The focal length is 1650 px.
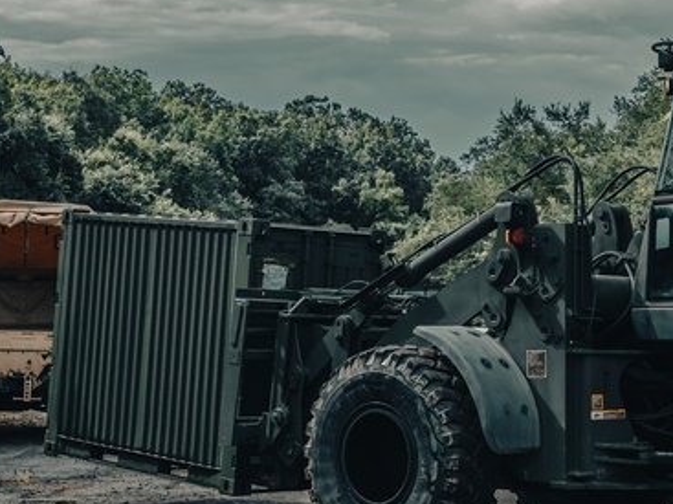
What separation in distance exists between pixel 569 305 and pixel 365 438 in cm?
166

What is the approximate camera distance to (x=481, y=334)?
11089 millimetres

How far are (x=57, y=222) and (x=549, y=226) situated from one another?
38.9 ft

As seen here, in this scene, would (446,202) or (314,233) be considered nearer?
(314,233)

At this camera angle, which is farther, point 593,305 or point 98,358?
point 98,358

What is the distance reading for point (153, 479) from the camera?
16.7 meters

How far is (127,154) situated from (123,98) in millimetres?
18881

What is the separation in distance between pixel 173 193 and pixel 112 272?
116ft

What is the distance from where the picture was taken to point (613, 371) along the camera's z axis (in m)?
10.8

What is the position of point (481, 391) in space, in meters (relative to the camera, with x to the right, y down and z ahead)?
(0.93, 0.89, 10.52)

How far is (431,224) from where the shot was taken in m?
56.1

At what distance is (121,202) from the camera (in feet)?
144

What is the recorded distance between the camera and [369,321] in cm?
1235

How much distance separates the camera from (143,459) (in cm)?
1352

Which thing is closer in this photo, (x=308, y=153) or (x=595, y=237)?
(x=595, y=237)

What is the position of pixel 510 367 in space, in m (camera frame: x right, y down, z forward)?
(1.15, 0.76, 10.83)

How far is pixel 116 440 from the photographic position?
13784 mm

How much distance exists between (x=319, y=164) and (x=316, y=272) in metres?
48.6

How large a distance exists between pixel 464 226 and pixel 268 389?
2096mm

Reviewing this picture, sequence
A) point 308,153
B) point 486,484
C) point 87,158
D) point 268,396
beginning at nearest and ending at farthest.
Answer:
1. point 486,484
2. point 268,396
3. point 87,158
4. point 308,153

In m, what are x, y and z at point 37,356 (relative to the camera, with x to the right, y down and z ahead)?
(-3.71, 1.30, 20.70)

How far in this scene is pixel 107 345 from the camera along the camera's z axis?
14.0 meters

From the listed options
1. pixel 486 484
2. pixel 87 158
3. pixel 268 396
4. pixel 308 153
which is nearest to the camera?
pixel 486 484
